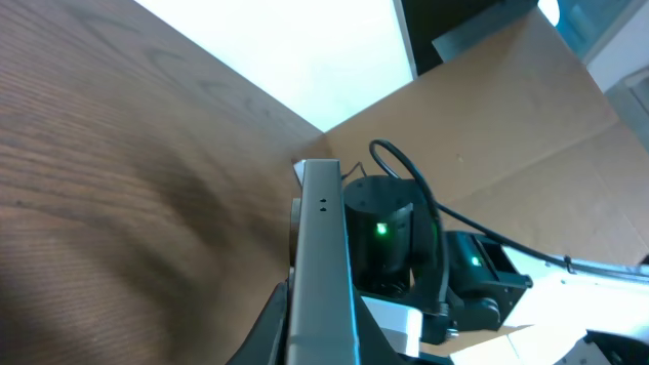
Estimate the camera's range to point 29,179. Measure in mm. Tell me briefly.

237mm from the camera.

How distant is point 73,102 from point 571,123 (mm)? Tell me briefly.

Looks like 1097mm.

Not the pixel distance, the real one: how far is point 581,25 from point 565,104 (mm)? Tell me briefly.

About 2400mm, straight-line.

